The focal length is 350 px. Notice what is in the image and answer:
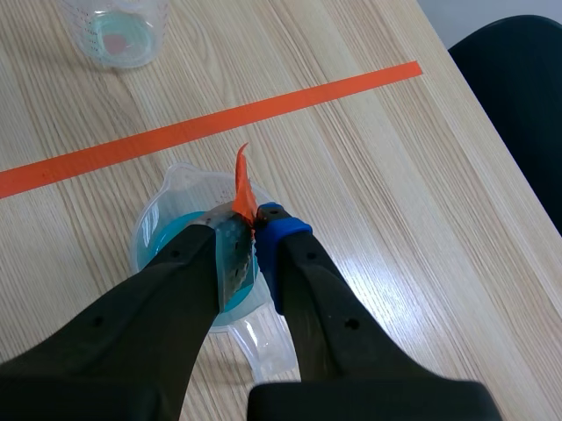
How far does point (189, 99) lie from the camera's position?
31.6 cm

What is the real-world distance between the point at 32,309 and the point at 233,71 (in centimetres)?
26.2

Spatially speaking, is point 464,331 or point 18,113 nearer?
point 18,113

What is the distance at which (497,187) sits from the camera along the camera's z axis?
0.411 m

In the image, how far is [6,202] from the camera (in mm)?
247

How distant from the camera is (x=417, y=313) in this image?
0.328 meters

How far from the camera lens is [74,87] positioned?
286 millimetres

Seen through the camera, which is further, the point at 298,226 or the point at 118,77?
the point at 118,77

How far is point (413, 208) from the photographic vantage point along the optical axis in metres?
0.362

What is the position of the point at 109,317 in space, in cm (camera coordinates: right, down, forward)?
(-3.4, 2.1, 6.5)

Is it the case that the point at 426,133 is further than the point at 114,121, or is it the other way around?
the point at 426,133

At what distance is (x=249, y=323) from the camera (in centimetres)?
27.6

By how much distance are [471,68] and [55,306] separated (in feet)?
1.801

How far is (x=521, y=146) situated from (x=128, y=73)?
48.8cm

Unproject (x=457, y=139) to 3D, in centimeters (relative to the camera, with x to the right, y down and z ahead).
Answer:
(20.6, -8.3, 41.2)

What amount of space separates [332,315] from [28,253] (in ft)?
0.851

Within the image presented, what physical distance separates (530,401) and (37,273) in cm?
45.9

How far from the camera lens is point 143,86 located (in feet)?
1.005

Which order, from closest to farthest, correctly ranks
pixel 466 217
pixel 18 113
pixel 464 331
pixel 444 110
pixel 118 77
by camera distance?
pixel 18 113, pixel 118 77, pixel 464 331, pixel 466 217, pixel 444 110

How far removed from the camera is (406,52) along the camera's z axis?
16.86 inches

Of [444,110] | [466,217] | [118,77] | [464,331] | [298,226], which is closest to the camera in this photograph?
[298,226]

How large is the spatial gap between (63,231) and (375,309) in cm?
26.6

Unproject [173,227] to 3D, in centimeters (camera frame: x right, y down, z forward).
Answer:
(-7.0, 1.2, 21.3)
